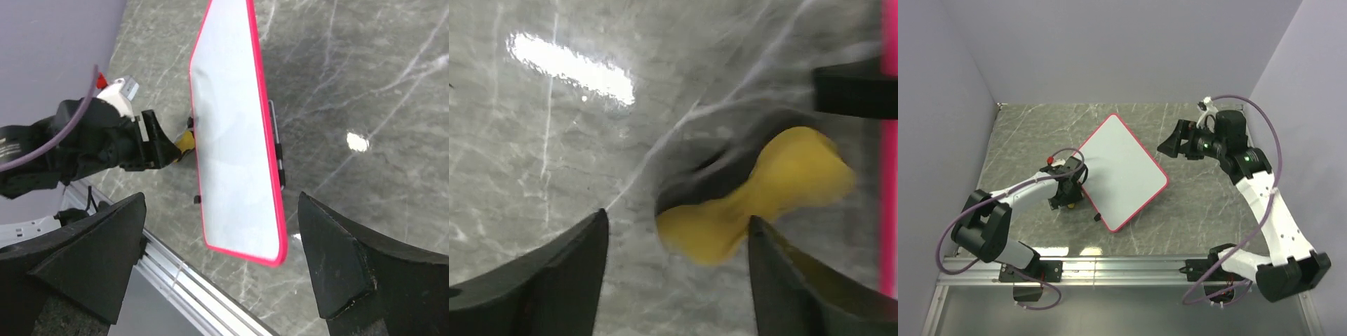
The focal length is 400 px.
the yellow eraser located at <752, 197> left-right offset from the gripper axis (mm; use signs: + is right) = +28
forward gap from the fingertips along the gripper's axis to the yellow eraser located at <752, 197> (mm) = 10
